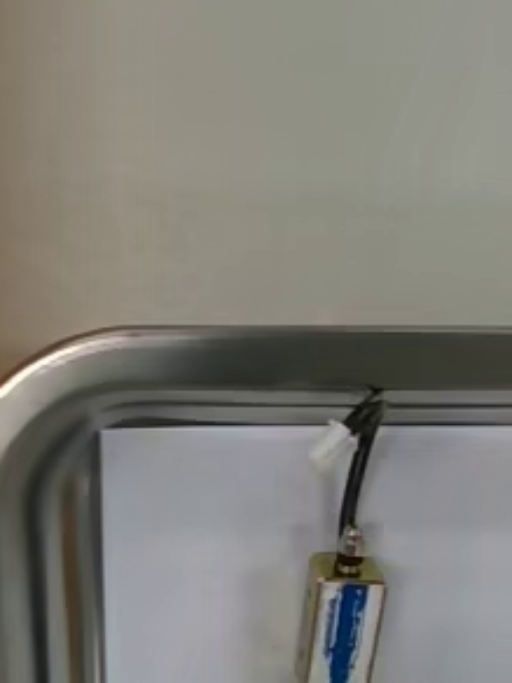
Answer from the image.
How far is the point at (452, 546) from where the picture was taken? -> Roughly 8.4 inches.
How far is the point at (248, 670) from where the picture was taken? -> Roughly 8.2 inches.
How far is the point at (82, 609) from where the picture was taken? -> Roughly 7.9 inches.
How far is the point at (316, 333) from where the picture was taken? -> Roughly 7.1 inches.
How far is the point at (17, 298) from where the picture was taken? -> Roughly 7.9 inches.
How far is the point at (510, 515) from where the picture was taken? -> Roughly 8.4 inches.
